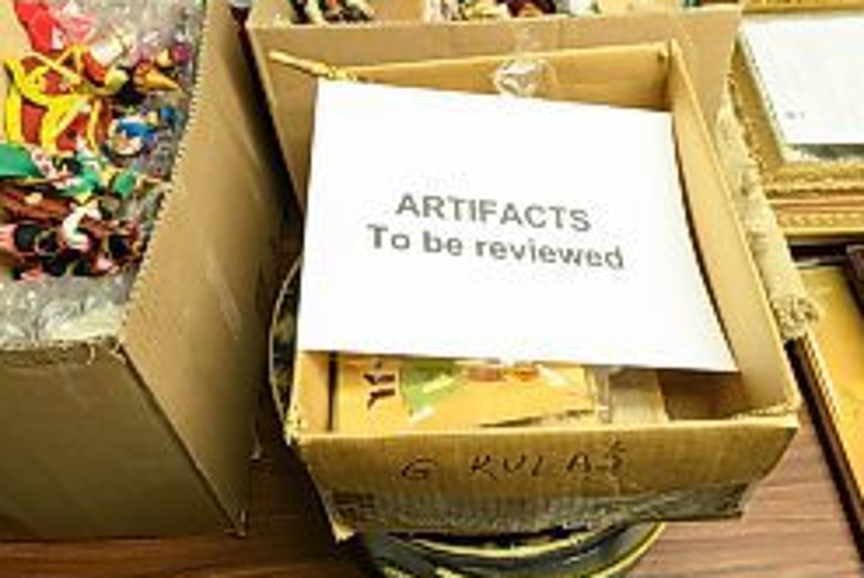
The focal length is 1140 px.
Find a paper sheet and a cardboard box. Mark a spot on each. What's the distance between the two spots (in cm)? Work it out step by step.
Paper sheet: pixel (501, 232), depth: about 79.5 cm
Cardboard box: pixel (592, 453), depth: about 67.8 cm
Difference across the image: about 13.0 cm
Depth difference = 79.5 - 67.8 = 11.7 cm
Distance = sqrt(difference across the image^2 + depth difference^2) = sqrt(13.0^2 + 11.7^2) = 17.5 cm
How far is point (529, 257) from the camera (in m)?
0.784
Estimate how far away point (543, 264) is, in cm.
78.2
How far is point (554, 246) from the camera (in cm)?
79.1
